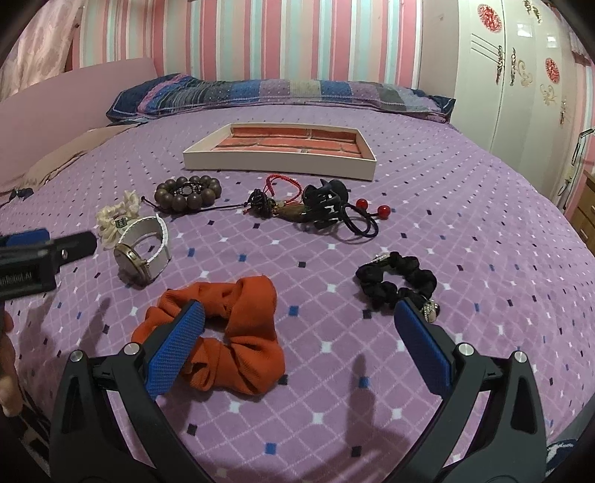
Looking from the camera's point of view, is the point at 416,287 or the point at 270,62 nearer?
the point at 416,287

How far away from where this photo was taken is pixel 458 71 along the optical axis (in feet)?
2.699

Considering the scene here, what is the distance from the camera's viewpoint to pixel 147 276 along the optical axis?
0.559 ft

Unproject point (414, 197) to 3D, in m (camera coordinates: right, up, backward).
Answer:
(0.173, 0.057, -0.304)

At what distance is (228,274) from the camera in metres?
0.188

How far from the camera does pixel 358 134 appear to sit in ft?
1.631

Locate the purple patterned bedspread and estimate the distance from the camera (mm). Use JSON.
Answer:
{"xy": [465, 208], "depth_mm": 284}

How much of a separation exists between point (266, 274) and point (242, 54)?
1.938 m

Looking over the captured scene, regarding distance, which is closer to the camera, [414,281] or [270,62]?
[414,281]

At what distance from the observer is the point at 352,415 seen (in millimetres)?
109

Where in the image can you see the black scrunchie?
(398,286)

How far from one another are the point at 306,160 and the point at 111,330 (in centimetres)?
33.7

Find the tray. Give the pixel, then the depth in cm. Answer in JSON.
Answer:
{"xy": [279, 159], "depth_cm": 34.9}

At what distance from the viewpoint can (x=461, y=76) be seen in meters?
0.837

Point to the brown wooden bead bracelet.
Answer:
[188,193]

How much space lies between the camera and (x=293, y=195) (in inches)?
11.75

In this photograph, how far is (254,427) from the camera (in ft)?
0.337

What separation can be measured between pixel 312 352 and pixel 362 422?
61 mm

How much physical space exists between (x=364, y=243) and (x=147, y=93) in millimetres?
1741

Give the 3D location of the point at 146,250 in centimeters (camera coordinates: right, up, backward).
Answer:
(-16.1, -1.5, -20.7)

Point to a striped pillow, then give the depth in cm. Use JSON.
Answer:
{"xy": [275, 93], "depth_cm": 104.3}

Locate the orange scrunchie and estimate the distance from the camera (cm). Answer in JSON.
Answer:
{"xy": [238, 334], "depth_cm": 11.9}
